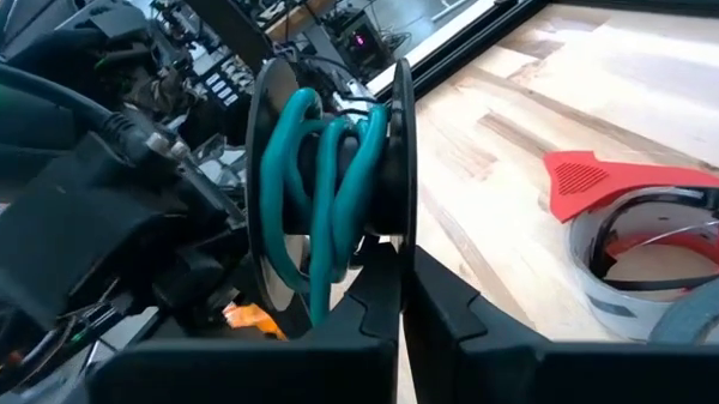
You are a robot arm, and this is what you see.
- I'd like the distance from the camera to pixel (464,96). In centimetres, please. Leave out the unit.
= 51.0
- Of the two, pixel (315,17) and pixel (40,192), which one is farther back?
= pixel (315,17)
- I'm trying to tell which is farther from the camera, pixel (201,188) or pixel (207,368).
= pixel (201,188)
